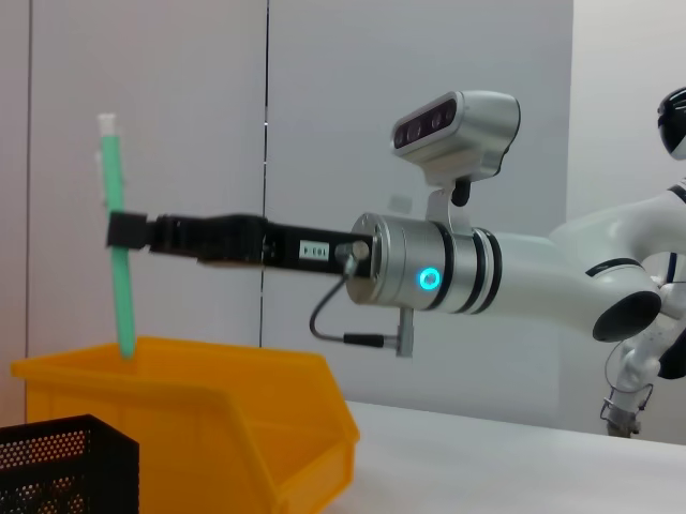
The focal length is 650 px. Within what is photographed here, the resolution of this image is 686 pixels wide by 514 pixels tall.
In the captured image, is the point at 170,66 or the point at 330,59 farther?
the point at 330,59

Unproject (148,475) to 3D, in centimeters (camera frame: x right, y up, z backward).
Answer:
(-12.3, -14.2, -43.2)

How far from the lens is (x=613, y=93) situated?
2218 mm

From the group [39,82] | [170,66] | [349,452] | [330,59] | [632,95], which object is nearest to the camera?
[349,452]

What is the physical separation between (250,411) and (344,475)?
0.320 ft

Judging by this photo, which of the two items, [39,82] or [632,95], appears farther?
[632,95]

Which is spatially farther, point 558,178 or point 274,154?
point 274,154

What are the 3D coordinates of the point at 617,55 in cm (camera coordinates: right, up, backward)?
(94.6, 69.1, -221.3)

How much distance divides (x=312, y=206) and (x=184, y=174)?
0.200 meters

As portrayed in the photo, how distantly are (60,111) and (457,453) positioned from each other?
19.63 inches

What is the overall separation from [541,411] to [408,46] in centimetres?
48.5

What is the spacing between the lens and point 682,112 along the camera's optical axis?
178.1 cm

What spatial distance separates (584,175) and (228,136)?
1745mm

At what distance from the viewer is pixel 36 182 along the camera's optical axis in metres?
0.559

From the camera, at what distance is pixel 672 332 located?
179.0 centimetres

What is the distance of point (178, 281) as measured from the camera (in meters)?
0.743

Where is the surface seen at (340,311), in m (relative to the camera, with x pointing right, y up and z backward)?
(0.006, -0.069, -0.881)

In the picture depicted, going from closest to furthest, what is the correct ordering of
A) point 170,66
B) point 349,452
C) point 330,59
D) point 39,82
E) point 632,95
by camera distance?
1. point 349,452
2. point 39,82
3. point 170,66
4. point 330,59
5. point 632,95

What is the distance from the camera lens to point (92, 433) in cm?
37.9

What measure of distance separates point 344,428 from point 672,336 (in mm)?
1577

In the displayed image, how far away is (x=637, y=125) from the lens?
7.221 feet

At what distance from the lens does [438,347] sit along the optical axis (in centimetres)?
83.6

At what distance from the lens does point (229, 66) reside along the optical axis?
82.7 centimetres
